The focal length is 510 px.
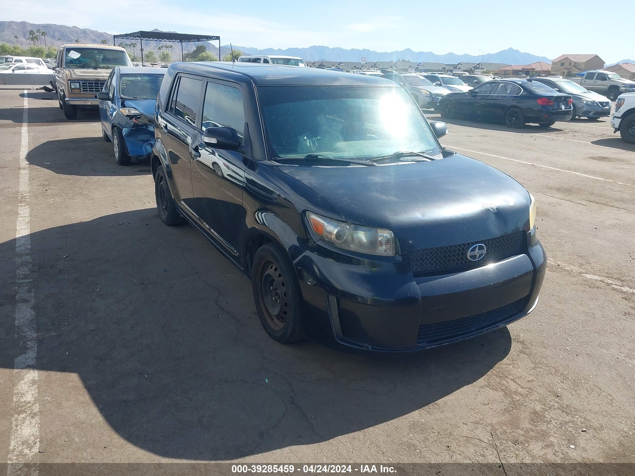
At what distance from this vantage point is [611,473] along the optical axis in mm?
2660

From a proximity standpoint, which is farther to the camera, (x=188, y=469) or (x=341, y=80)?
(x=341, y=80)

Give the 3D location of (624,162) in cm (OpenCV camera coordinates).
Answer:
(662, -162, 1098)

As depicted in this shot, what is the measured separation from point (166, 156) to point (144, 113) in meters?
4.07

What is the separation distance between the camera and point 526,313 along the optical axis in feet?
11.9

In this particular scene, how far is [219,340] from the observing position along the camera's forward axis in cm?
388

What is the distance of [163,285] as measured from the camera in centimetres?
483

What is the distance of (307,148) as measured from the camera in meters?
3.99

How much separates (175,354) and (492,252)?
7.68 ft

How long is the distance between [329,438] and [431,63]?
67.8 meters

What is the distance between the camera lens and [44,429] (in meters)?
2.93

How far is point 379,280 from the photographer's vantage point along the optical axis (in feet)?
10.0

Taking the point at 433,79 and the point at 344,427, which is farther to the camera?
the point at 433,79

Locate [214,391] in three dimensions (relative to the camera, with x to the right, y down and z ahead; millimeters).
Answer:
(-664, 990, 3285)

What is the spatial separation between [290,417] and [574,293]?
310 centimetres

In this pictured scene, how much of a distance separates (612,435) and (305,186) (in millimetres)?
2373

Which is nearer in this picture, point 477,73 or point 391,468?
point 391,468

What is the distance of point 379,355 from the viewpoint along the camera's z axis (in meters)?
3.21

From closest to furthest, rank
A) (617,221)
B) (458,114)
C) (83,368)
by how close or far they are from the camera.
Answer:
(83,368) → (617,221) → (458,114)

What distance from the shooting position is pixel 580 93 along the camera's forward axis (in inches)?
745

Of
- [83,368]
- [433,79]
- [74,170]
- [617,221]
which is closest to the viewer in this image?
[83,368]

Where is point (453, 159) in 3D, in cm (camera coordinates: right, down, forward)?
(114, -66, 427)

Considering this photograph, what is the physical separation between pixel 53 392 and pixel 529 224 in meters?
3.40
